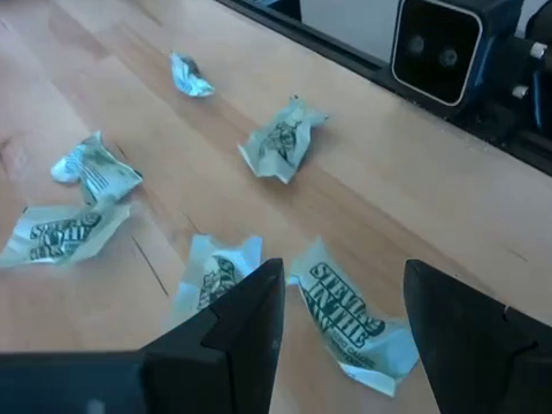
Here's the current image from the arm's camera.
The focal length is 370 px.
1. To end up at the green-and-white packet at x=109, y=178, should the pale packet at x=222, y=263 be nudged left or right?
left
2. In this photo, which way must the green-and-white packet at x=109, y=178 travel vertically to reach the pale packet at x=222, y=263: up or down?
down
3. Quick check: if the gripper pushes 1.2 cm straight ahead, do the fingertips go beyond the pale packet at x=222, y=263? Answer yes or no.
no
